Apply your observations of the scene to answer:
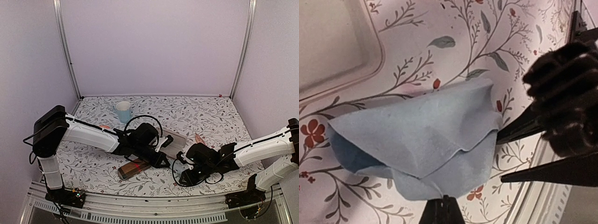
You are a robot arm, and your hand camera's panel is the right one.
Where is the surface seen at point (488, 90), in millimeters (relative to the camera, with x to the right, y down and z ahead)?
(36, -19, 192)

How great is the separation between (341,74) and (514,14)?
205mm

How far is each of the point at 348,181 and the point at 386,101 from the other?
0.185 ft

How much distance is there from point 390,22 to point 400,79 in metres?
0.042

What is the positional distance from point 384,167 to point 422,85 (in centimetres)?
6.3

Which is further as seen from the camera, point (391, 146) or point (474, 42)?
point (474, 42)

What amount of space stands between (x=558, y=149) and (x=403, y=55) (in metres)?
0.119

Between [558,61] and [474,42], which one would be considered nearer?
[558,61]

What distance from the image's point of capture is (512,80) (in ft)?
0.709

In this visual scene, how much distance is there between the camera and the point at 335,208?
0.112 m

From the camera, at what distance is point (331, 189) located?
11.2cm

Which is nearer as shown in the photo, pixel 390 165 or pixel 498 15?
pixel 390 165

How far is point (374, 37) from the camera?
0.437 ft

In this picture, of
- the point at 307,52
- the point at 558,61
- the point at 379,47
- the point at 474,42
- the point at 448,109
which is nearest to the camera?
the point at 558,61

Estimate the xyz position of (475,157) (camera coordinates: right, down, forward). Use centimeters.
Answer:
(2.0, 3.4, 16.2)

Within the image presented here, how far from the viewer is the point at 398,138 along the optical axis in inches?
5.26

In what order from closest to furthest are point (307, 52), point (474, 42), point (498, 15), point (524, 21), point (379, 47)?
point (307, 52), point (379, 47), point (474, 42), point (498, 15), point (524, 21)

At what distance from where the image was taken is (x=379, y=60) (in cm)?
13.5

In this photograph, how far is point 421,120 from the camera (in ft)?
0.479

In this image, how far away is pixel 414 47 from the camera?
5.96 inches

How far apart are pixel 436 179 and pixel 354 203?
0.056 metres

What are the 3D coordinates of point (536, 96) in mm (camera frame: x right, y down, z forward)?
(27, -4, 63)

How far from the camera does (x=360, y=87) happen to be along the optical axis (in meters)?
0.127
